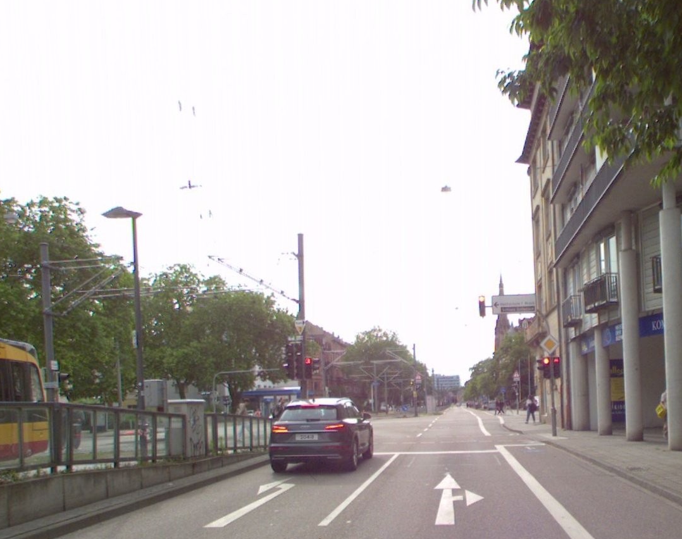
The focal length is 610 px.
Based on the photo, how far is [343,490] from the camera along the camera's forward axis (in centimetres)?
1023

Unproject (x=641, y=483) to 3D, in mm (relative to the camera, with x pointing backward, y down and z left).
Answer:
(-9264, 3488, -5083)

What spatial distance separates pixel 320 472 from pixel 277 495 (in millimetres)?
3121

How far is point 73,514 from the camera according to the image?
8207 millimetres

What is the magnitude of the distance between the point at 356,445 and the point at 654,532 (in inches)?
328

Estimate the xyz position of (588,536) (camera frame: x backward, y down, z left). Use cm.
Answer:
(-599, 283, -270)

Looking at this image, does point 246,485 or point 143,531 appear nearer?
point 143,531

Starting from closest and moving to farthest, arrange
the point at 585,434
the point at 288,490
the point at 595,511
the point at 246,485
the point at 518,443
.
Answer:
the point at 595,511, the point at 288,490, the point at 246,485, the point at 518,443, the point at 585,434

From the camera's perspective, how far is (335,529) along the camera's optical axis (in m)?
7.12

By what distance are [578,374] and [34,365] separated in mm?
19219

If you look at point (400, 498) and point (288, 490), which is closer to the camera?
point (400, 498)

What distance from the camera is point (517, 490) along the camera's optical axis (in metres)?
9.46

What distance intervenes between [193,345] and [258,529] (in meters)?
78.5

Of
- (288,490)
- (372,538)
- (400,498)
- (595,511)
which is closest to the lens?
(372,538)

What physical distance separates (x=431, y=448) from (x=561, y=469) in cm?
693

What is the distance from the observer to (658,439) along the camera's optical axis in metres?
16.4

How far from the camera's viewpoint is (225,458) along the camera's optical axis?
1399cm

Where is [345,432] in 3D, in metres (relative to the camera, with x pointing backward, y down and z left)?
(-13.11, 3.46, -0.11)

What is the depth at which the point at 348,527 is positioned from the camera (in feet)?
23.4

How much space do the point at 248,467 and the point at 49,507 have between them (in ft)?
20.1

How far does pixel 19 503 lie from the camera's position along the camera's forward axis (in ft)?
25.2

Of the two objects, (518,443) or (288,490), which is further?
(518,443)

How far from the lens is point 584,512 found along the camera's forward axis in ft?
23.6
